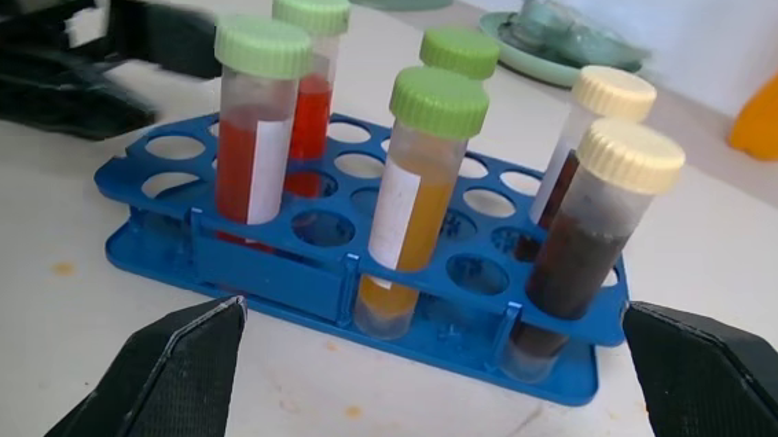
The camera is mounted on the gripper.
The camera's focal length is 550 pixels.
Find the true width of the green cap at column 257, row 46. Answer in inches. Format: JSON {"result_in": 1.3}
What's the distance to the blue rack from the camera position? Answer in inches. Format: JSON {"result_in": 9.6}
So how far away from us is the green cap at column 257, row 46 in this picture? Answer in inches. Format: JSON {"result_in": 7.4}
